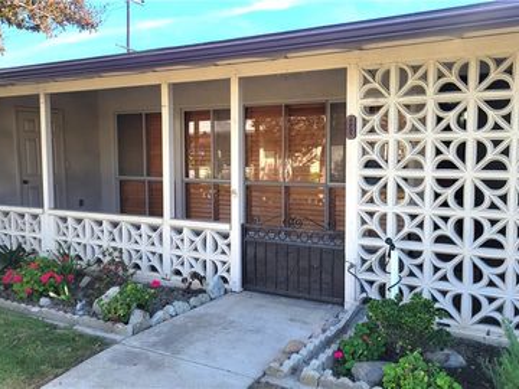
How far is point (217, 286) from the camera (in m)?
5.523
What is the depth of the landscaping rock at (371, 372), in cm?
344.1
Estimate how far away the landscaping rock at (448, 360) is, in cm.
371.8
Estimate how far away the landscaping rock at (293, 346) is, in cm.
396.5
